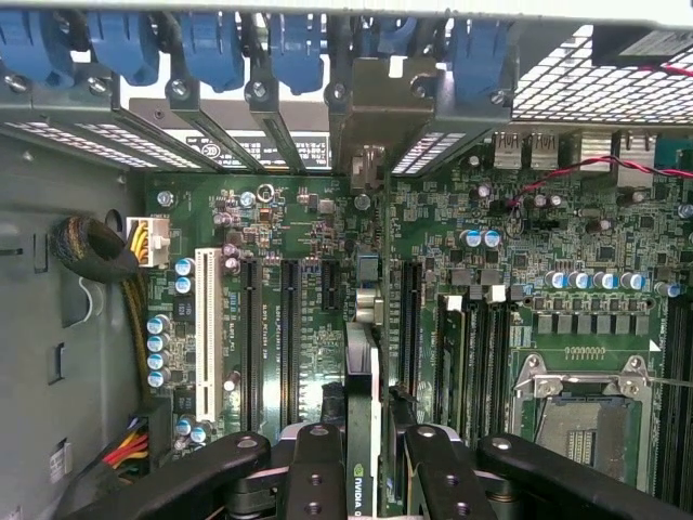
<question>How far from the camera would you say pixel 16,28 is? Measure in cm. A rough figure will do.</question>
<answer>9</answer>
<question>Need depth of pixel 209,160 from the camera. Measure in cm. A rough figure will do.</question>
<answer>19</answer>
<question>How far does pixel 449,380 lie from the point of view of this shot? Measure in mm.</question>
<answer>224</answer>
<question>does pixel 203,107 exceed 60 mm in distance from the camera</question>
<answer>Yes.</answer>
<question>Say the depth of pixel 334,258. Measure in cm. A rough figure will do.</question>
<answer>22</answer>
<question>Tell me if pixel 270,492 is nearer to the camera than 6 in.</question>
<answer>Yes.</answer>
